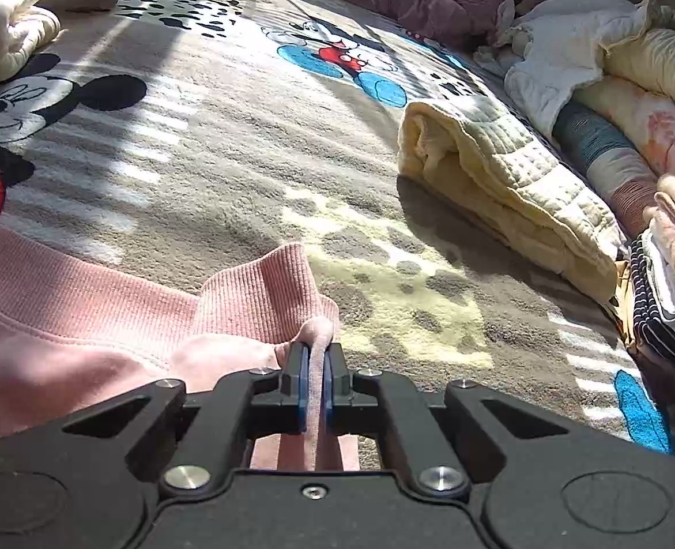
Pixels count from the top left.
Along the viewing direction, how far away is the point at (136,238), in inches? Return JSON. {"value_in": 8.2}
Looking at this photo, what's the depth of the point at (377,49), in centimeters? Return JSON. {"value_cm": 70.5}
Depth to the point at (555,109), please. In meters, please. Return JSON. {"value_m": 0.725}
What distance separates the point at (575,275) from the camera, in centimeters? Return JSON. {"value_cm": 36.6}
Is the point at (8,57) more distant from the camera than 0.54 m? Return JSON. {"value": false}
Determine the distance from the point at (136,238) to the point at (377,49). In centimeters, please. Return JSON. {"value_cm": 65.7}
